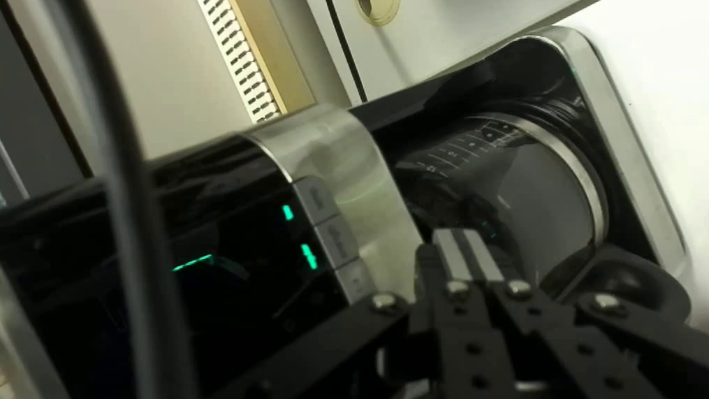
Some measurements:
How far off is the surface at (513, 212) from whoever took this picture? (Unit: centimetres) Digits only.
26.5
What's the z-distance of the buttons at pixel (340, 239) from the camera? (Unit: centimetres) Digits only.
17.0
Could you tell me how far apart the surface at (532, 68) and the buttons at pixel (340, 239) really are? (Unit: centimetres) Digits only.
22.6
